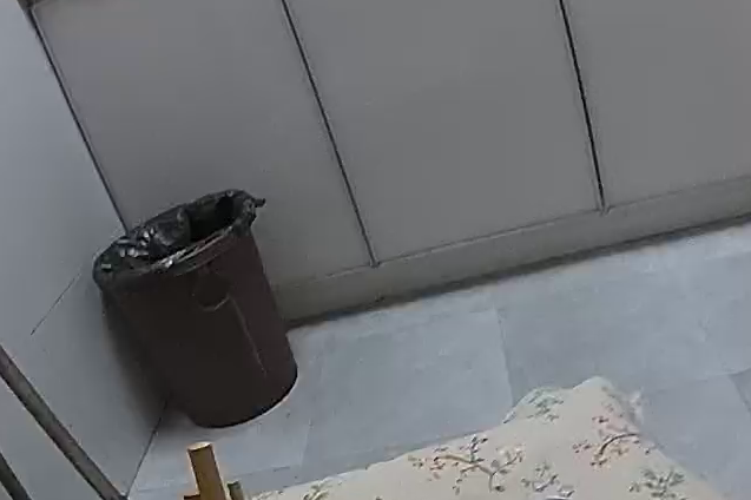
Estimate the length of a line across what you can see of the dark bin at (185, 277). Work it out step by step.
Actual size ≈ 36.5 cm
Edge pixels: (161, 213), (275, 402)
Apparent size = √((275 − 161)² + (402 − 213)²) = 221 px
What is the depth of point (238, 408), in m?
1.142
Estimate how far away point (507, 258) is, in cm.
123.1
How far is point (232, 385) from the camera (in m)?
1.120
